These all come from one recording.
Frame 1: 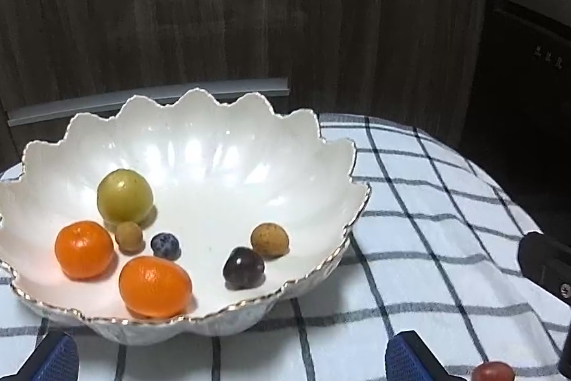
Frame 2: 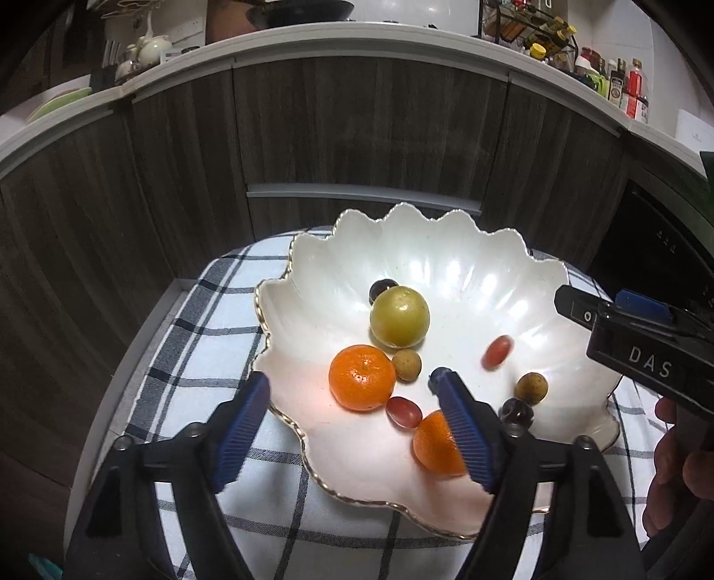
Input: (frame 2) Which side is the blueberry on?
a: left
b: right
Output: b: right
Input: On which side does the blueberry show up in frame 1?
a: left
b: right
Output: a: left
